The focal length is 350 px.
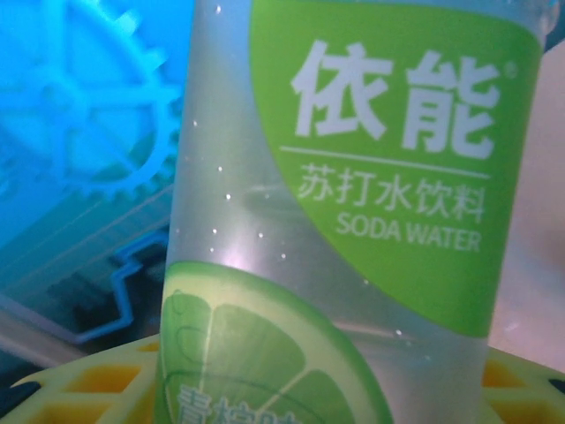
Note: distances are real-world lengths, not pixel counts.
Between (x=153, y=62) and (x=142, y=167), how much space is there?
136 mm

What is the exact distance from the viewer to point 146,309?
655 mm

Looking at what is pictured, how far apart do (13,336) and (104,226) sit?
488 mm

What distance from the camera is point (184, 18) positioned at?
1.003ft

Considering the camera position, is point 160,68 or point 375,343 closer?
point 375,343

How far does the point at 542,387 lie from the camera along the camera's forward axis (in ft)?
0.197

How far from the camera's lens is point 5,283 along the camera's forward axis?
0.665m

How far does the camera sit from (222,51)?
6.0cm

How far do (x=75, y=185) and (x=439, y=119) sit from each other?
20.09 inches

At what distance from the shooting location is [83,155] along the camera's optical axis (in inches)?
16.82

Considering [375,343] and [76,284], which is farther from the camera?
[76,284]

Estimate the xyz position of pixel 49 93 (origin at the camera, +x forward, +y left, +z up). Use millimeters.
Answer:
(376, 257, 134)

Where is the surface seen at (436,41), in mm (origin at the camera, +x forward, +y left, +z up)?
(55, -24, 28)

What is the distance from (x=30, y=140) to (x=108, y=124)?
0.118 m

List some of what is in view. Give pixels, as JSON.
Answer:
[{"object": "green-label soda water bottle", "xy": [353, 222]}]

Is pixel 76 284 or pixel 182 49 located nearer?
pixel 182 49

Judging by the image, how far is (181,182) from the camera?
0.068 metres

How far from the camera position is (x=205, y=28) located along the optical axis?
0.062 m
